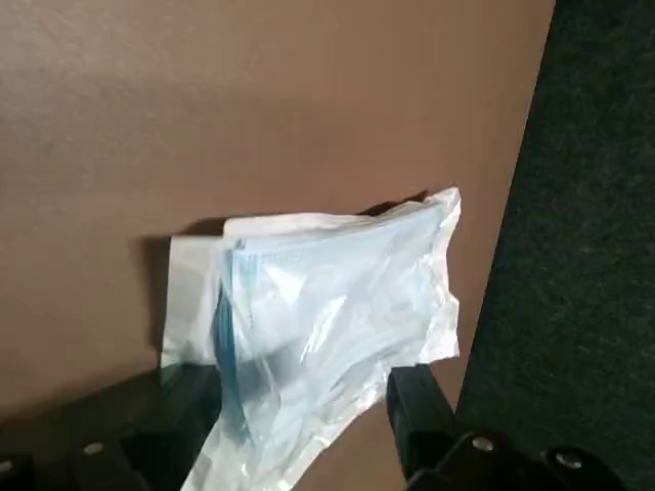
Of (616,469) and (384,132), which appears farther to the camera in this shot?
(616,469)

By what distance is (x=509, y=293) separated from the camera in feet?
1.976

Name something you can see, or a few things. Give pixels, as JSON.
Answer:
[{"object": "wrapped mask", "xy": [329, 308]}]

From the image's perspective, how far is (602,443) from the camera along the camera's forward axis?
560 millimetres

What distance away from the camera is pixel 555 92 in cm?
52.1

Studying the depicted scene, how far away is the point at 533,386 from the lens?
0.605 meters

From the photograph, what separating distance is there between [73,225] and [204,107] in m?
0.057

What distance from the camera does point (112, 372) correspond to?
136 millimetres

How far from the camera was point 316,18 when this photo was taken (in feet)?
0.550

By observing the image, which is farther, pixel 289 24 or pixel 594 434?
pixel 594 434

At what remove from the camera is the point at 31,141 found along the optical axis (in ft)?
0.328

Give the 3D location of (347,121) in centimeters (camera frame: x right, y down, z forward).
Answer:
(0.9, -6.7, 20.5)

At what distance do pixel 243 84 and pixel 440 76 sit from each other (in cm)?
18.1

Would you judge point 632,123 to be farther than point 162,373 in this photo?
Yes

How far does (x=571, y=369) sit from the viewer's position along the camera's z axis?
568mm

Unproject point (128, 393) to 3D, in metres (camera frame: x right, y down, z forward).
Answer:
(-0.072, 0.051, 0.141)

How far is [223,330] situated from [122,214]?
5.8cm

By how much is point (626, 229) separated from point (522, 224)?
124 millimetres
